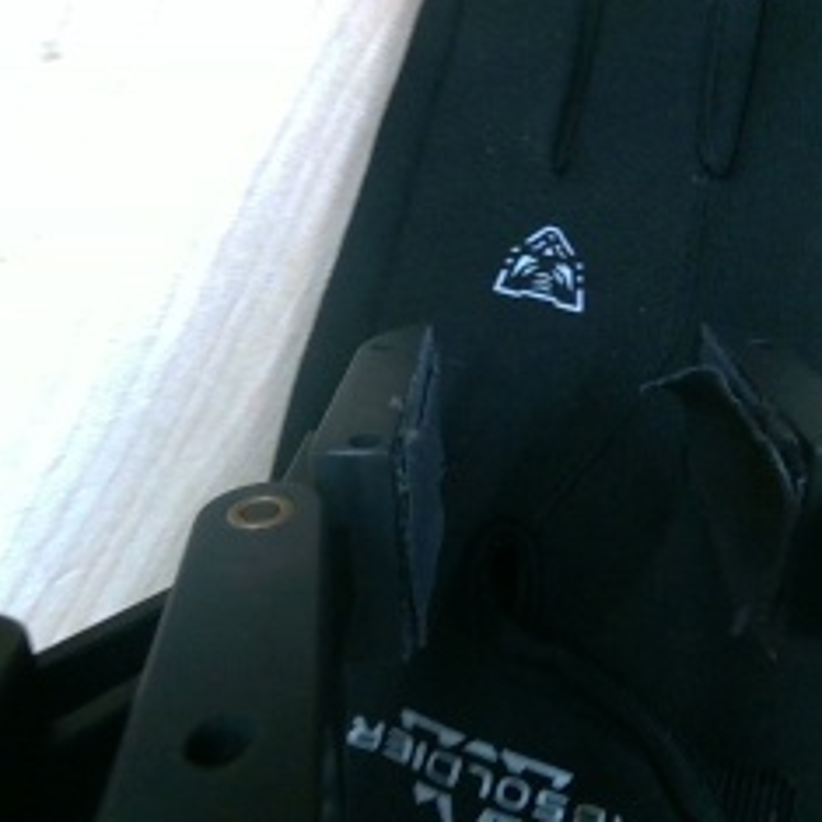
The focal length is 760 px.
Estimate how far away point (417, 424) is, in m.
0.09
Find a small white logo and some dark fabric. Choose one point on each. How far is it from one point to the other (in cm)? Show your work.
Small white logo: pixel (543, 271), depth ≈ 11.6 cm
Dark fabric: pixel (645, 180), depth ≈ 12.5 cm
Gap in the image plane ≈ 2.4 cm
Depth gap = 12.5 − 11.6 = 0.9 cm
Distance = √(gap in the image plane² + depth gap²) = √(2.4² + 0.9²) = 2.6 cm
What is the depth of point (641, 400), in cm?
11.4
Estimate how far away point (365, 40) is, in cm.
15.0
